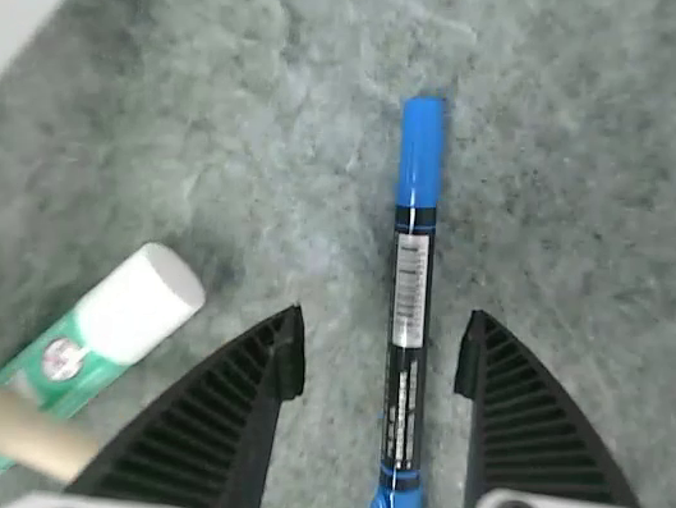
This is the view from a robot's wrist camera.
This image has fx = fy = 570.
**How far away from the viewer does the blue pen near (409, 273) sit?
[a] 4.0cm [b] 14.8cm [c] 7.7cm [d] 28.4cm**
b

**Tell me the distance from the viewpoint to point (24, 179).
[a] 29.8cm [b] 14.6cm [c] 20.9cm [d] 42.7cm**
b

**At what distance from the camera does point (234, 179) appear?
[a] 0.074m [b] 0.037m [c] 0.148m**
c

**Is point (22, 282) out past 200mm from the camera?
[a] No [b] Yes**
a

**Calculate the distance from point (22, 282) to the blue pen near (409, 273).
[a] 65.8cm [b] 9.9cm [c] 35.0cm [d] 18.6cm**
b

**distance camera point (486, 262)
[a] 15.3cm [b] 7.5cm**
a

